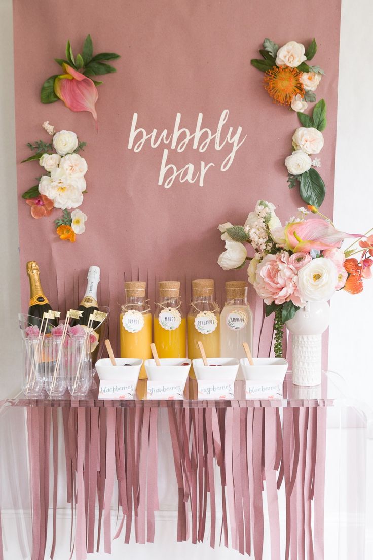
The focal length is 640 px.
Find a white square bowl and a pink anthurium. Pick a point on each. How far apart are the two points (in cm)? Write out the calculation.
White square bowl: at (264, 369), depth: about 171.9 cm
Pink anthurium: at (313, 235), depth: about 172.3 cm
Offset across the image: about 38.2 cm
Depth offset = 172.3 - 171.9 = 0.4 cm
Total distance = sqrt(offset across the image^2 + depth offset^2) = sqrt(38.2^2 + 0.4^2) = 38.2 cm
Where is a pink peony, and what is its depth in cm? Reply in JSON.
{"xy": [277, 280], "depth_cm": 171.4}
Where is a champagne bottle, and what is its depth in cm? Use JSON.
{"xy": [37, 296], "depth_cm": 195.8}
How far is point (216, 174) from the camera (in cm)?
198.2
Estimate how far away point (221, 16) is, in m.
1.932
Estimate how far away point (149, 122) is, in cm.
197.0
